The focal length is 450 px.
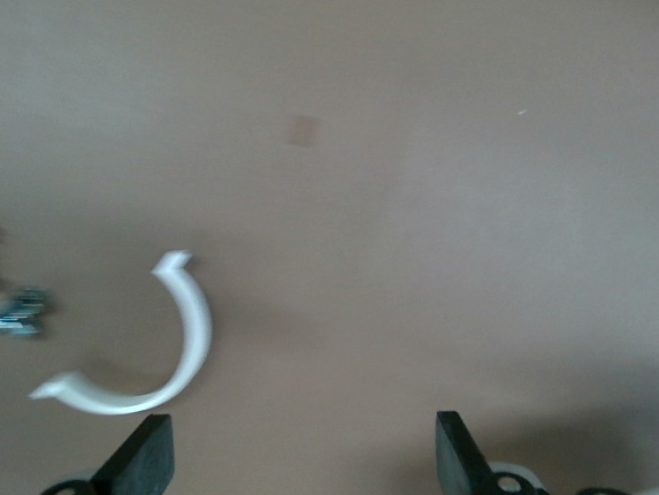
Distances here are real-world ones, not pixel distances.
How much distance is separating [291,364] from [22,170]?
0.323m

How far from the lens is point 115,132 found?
1.412 ft

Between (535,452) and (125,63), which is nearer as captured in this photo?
(125,63)

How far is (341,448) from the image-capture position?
46.0 cm

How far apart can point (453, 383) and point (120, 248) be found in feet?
1.191

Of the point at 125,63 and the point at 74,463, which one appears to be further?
the point at 74,463

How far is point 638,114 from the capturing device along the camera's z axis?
43.5 cm

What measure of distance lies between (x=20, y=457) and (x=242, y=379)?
0.799 feet

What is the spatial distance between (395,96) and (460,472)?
1.238 feet

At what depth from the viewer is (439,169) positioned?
0.437m

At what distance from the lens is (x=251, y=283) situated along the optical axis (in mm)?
444

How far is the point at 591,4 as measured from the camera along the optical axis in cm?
42.6

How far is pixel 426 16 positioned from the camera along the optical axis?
42.5 cm

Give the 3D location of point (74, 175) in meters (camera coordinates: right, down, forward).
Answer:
(-0.248, -0.070, 0.433)

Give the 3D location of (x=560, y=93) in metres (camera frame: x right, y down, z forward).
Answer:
(0.226, -0.150, 0.432)

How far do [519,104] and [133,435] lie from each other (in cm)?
43.4

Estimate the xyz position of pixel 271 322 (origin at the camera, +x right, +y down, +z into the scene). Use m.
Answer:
(-0.058, 0.076, 0.448)

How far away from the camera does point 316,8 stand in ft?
1.389

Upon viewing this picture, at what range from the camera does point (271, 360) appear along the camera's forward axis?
0.451m

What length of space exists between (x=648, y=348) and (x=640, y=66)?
0.933 feet
